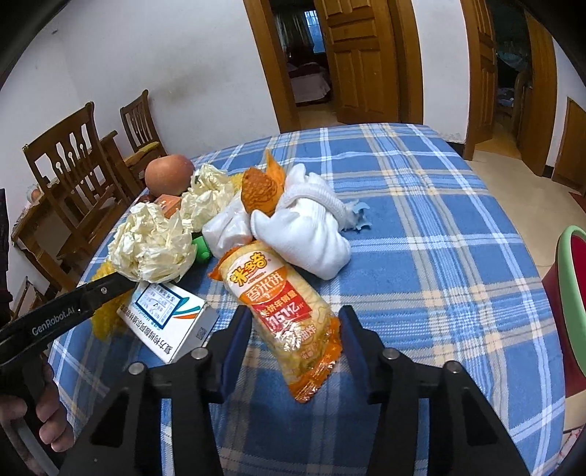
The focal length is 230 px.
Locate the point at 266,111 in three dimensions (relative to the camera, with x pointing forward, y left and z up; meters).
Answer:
(1.286, 0.184, 0.964)

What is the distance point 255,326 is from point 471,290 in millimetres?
142

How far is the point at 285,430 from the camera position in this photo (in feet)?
0.298

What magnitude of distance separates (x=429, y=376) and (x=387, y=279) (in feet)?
0.262

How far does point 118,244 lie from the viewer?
0.129m

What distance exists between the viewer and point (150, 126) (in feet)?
4.281

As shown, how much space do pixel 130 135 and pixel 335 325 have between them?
2.201 m

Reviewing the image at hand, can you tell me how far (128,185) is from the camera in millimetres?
1026

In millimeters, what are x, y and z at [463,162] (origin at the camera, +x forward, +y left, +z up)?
(206, -214, 117)

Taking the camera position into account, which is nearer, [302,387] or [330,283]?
[302,387]

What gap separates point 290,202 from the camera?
0.133 m

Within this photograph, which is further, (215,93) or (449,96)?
(215,93)

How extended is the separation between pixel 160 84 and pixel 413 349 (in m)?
1.984

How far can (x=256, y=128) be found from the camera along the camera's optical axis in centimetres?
140.4

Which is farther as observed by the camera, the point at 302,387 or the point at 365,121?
the point at 365,121

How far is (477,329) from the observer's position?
97mm

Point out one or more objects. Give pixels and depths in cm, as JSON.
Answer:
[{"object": "white printed box", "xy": [169, 315], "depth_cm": 13.1}, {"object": "orange wrapper", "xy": [260, 194], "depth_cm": 14.7}]

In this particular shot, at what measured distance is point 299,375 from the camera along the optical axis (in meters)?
0.102
